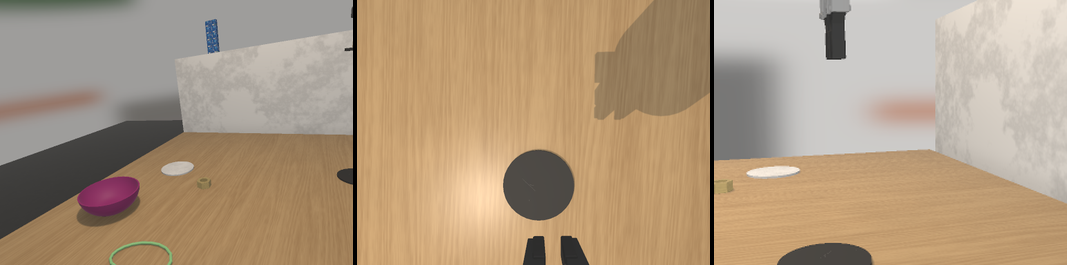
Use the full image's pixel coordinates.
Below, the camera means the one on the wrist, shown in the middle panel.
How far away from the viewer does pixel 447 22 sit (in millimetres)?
355

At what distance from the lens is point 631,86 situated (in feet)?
1.154

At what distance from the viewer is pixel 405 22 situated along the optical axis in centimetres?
35.7

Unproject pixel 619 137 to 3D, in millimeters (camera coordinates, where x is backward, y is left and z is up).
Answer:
(-357, -105, -6)

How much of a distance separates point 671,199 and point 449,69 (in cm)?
31.8

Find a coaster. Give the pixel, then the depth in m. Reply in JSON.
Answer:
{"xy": [538, 185], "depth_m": 0.361}

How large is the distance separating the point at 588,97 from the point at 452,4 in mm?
202

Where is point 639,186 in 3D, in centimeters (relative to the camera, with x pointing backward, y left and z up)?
(-36.0, -13.2, -6.8)

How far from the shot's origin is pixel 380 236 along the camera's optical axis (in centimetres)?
37.9

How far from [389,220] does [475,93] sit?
0.652 feet

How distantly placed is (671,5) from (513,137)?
0.245 meters

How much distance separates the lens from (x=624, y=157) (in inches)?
14.11

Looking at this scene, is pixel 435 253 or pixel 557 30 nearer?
pixel 557 30

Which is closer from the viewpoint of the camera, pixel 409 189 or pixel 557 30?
pixel 557 30

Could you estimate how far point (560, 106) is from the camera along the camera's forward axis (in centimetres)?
35.7

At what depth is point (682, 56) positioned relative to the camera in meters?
0.347

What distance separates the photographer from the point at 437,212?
0.374 metres
